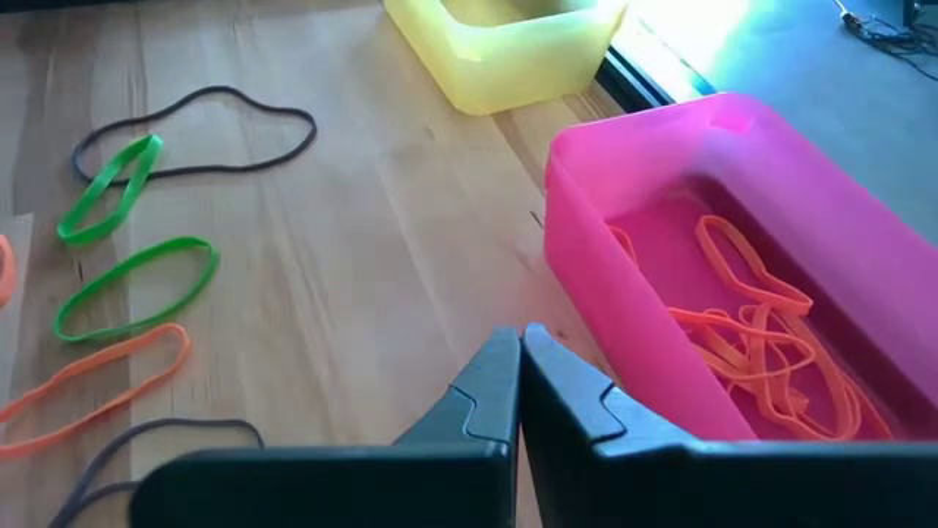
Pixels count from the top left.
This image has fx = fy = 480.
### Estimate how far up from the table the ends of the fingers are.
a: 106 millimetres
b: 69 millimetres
a

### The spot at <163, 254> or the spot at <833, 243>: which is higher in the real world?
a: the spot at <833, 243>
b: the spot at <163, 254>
a

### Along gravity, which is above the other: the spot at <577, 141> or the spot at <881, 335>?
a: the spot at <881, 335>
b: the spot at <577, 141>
b

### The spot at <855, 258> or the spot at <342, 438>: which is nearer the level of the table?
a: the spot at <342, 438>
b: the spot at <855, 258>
a

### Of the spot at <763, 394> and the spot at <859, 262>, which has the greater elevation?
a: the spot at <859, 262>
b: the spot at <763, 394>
a

